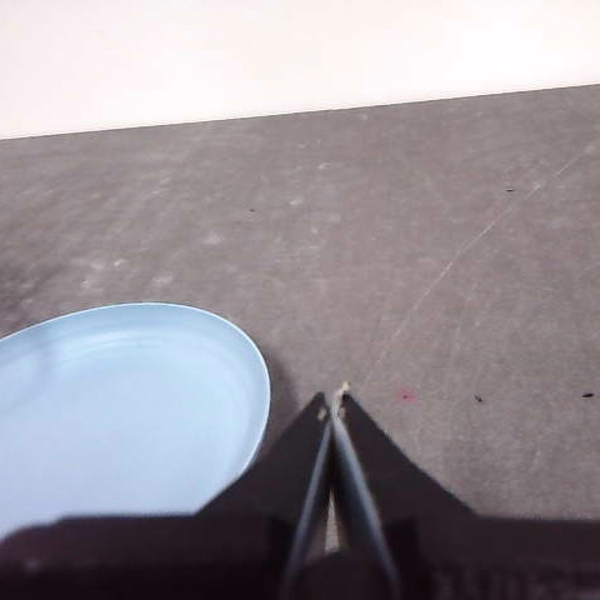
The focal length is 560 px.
Query: Gripper needs to face the blue plate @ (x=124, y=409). What's the shift across and up/down?
[A] 11 centimeters to the right / 10 centimeters down
[B] 11 centimeters to the right / 10 centimeters up
[C] 11 centimeters to the left / 10 centimeters down
[D] 11 centimeters to the left / 10 centimeters up
Result: [C] 11 centimeters to the left / 10 centimeters down
Query: The blue plate: how far in front of the fingers, along the direction the hand points?
[A] 7 centimeters
[B] 15 centimeters
Result: [B] 15 centimeters
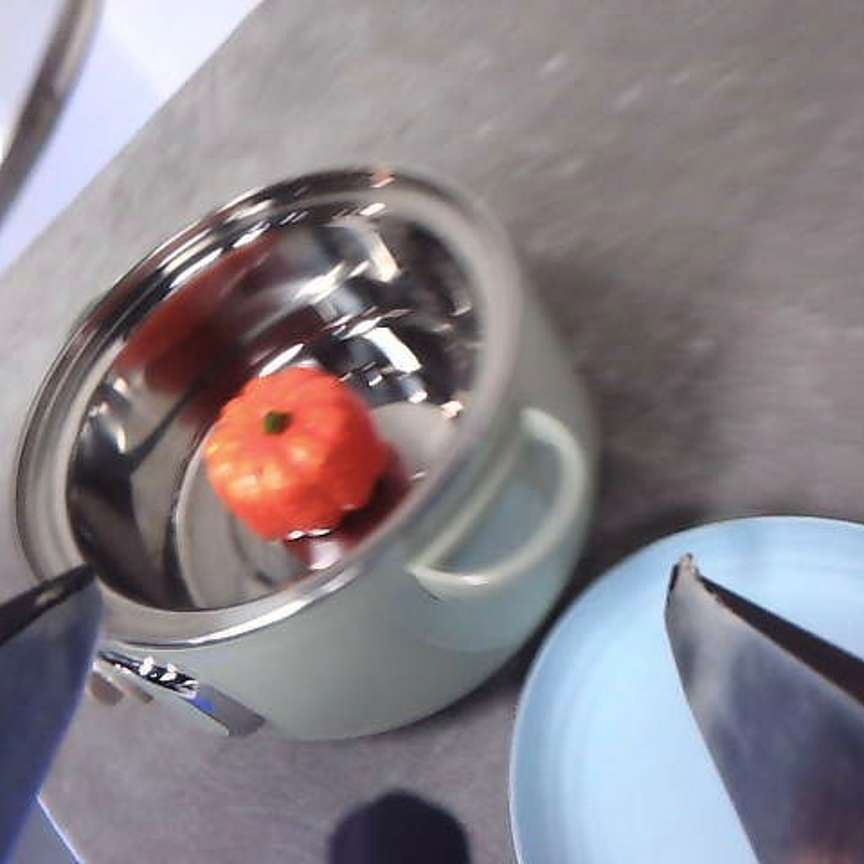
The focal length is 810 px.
Query: The pumpkin: how far in front of the fingers, along the direction the hand points?
[A] 20 centimeters
[B] 12 centimeters
Result: [A] 20 centimeters
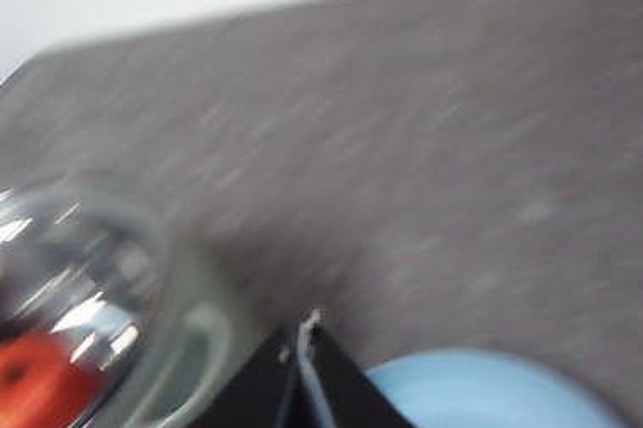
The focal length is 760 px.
Query: The lid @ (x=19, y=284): how far in front of the fingers, along the direction the hand points?
[A] 15 centimeters
[B] 157 centimeters
[C] 73 centimeters
[D] 33 centimeters
Result: [D] 33 centimeters
